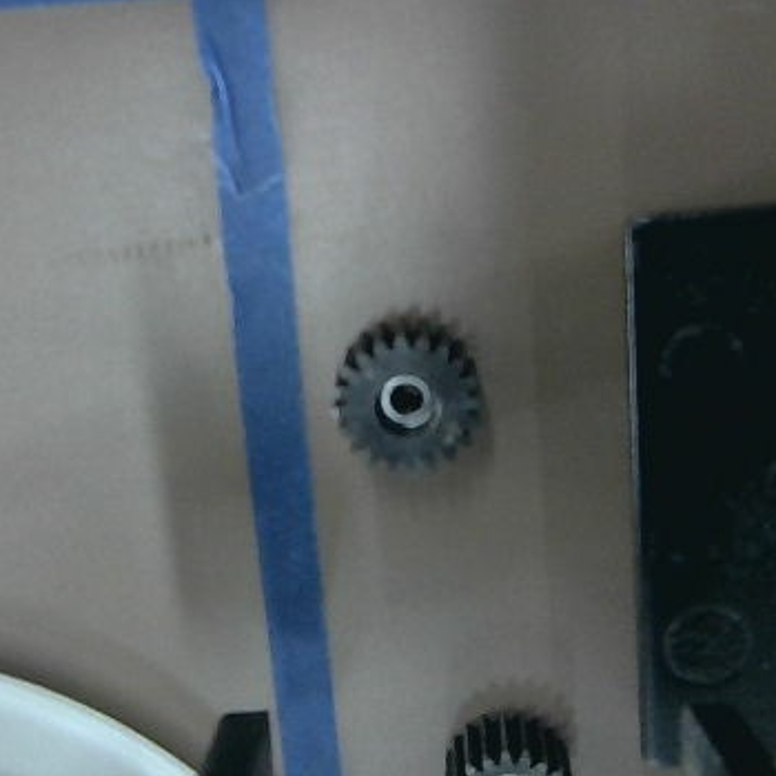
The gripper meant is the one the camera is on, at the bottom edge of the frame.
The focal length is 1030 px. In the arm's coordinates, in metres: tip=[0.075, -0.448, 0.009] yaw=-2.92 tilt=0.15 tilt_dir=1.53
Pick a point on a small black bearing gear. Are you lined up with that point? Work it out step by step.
Small black bearing gear: at (411, 391)
Spot straight below the gripper: (470, 701)
Gap right in the image ≈ -0.009 m
Gap up in the image ≈ 0.057 m
Image right, in the arm's axes = (cos(yaw), sin(yaw)) = (cos(-2.92), sin(-2.92)) = (-0.976, -0.220)
Image up, in the arm's axes = (-sin(yaw), cos(yaw)) = (0.220, -0.976)
Move = gap right × image right + gap up × image up = -0.009 × (-0.976, -0.220) + 0.057 × (0.220, -0.976) = (0.021, -0.054) m
Goal = tip + move = (0.075, -0.448) + (0.021, -0.054) = (0.096, -0.502) m
Distance to move = √(0.021² + (-0.054)²) = 0.058 m
Lined up (within 0.02 m)? 0.058 ≥ 0.02, so no
